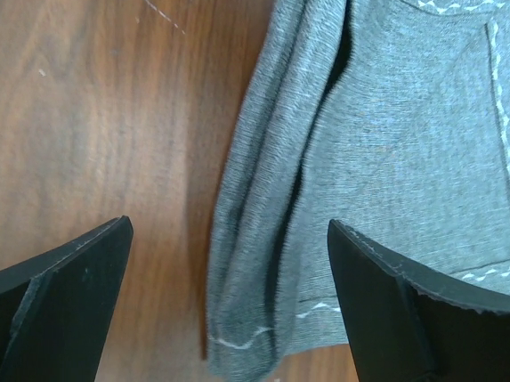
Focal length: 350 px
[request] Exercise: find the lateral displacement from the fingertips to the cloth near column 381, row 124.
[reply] Right: 9.3 cm
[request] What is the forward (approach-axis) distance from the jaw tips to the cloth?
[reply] 8.6 cm
